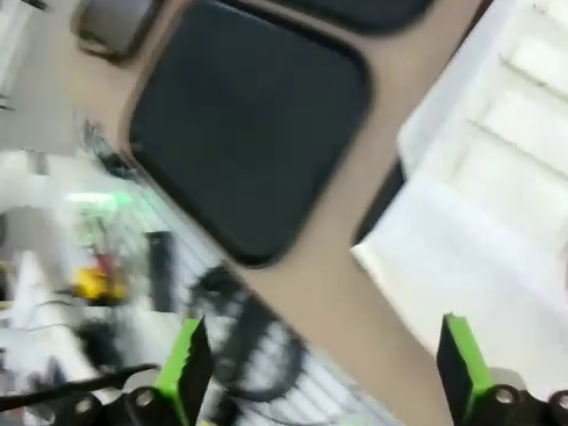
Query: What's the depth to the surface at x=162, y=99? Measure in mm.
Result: 515 millimeters
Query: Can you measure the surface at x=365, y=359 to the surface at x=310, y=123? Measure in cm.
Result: 21.4 centimeters
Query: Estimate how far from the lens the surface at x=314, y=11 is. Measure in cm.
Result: 37.1 centimeters
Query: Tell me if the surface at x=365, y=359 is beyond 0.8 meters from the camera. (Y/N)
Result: N
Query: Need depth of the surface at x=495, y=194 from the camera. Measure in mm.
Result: 274 millimeters
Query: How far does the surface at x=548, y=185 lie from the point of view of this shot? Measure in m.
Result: 0.246 meters
